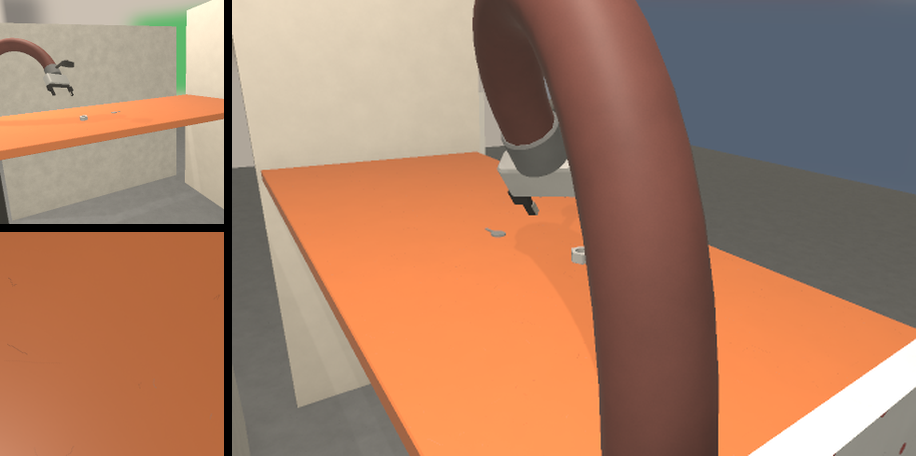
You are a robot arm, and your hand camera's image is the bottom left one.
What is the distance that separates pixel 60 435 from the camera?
23.7 cm

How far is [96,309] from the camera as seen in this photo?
24.2 centimetres

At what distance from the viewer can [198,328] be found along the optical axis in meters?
0.25

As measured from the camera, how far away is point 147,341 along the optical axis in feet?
0.80

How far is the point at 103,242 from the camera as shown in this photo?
24.3 centimetres

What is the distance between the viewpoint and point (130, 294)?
24.4 centimetres
